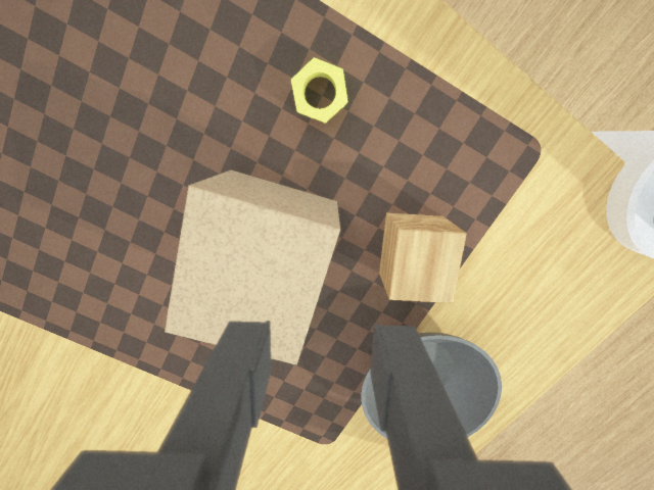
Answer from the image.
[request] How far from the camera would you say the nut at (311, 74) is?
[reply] 20.2cm
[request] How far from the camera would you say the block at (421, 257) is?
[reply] 20.8cm
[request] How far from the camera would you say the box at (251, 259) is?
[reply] 17.6cm
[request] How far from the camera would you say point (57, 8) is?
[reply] 20.7cm
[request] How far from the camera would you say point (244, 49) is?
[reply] 21.3cm
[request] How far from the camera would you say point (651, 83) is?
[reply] 84.5cm
